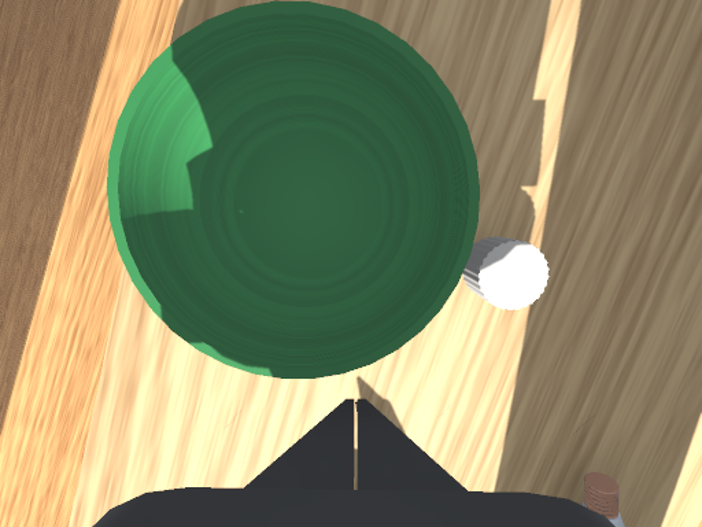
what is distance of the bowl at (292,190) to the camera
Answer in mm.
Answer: Its depth is about 130 mm.
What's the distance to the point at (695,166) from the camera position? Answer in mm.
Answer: The depth is 135 mm.
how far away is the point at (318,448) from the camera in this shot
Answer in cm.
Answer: Approximately 9.5 cm.
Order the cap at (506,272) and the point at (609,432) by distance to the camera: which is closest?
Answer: The cap at (506,272) is closest.
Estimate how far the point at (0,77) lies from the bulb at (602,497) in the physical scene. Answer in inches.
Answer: Best guess: 58.4 in.
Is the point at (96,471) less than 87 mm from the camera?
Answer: no
